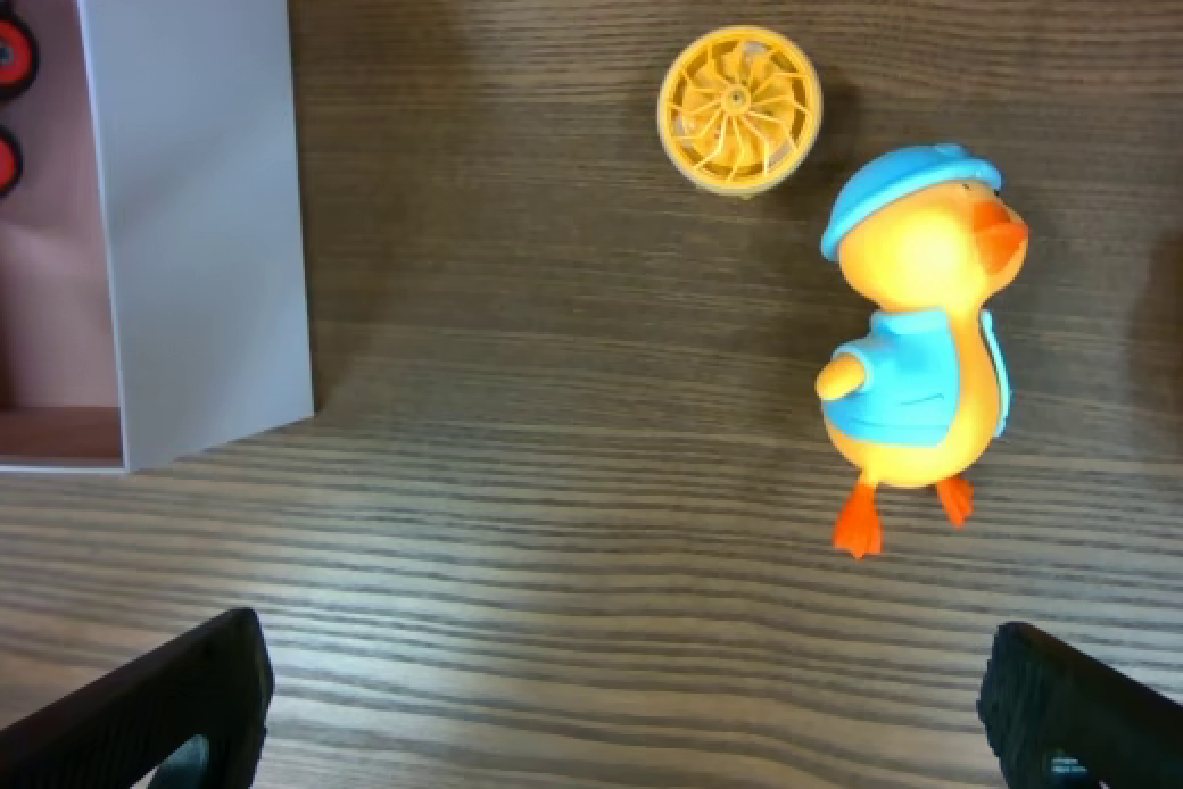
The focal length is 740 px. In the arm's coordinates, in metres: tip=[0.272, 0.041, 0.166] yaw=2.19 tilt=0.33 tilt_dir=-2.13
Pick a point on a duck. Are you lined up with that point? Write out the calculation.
Duck: at (915, 344)
Spot straight below the gripper: (705, 410)
Gap right in the image ≈ 0.062 m
Gap up in the image ≈ 0.030 m
Image right, in the arm's axes = (cos(yaw), sin(yaw)) = (cos(2.19), sin(2.19)) = (-0.580, 0.814)
Image up, in the arm's axes = (-sin(yaw), cos(yaw)) = (-0.814, -0.580)
Move = gap right * image right + gap up * image up = 0.062 * (-0.580, 0.814) + 0.030 * (-0.814, -0.580) = (-0.060, 0.033) m
Goal = tip + move = (0.272, 0.041) + (-0.060, 0.033) = (0.212, 0.074) m
Distance to move = sqrt((-0.060)^2 + 0.033^2) = 0.068 m
Lined up (within 0.02 m)? 0.068 >= 0.02, so no
